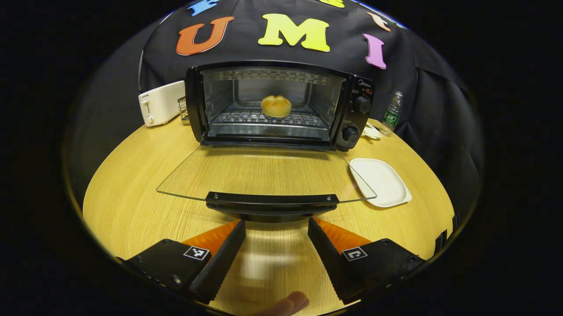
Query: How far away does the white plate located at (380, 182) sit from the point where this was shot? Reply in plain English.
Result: Looks like 21.0cm.
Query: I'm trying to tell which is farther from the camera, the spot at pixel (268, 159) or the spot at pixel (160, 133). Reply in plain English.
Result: I'd go with the spot at pixel (160, 133).
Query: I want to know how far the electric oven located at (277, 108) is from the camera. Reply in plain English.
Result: Approximately 26.0cm.
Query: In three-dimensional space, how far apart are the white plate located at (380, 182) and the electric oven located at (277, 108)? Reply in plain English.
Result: Around 25.8cm.
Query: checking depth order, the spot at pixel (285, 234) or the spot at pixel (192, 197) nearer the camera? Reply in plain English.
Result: Looks like the spot at pixel (285, 234).
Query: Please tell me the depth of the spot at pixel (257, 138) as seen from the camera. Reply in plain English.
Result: The depth is 25.4cm.
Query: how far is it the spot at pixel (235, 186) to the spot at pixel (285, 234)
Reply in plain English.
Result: roughly 10.5cm
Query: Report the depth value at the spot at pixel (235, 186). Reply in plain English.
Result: I'd say 19.6cm.
